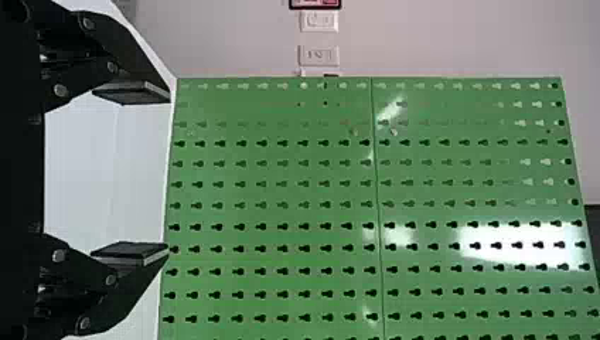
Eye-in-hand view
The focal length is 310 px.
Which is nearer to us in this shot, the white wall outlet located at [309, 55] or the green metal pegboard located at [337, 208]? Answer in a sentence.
The nearer one is the green metal pegboard.
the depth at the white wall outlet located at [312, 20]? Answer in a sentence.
It's 0.960 m away.
